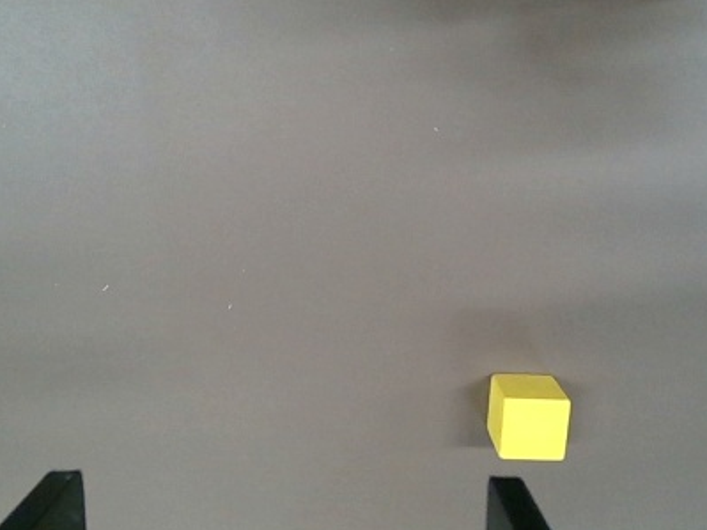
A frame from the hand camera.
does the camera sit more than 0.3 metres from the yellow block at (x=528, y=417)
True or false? true
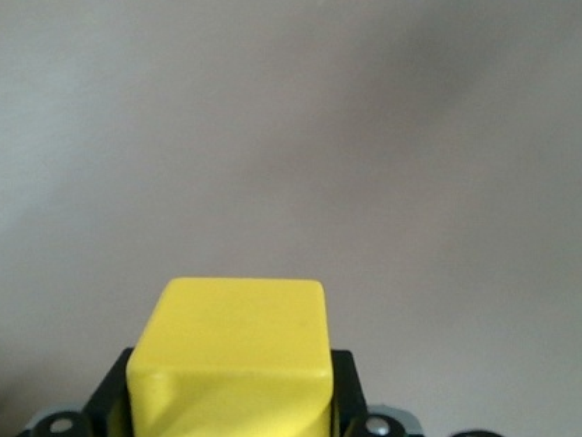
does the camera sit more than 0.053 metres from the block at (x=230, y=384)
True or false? true
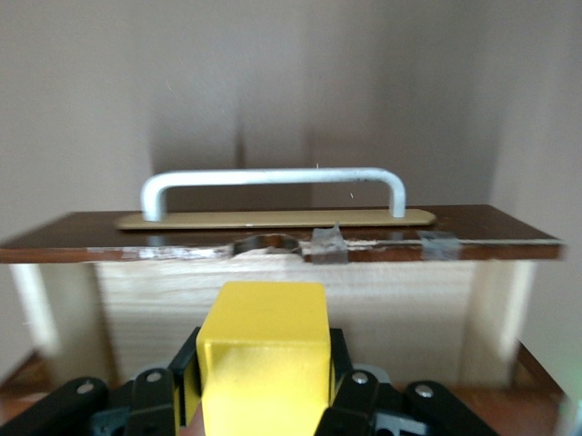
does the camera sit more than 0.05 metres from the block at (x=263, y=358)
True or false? true
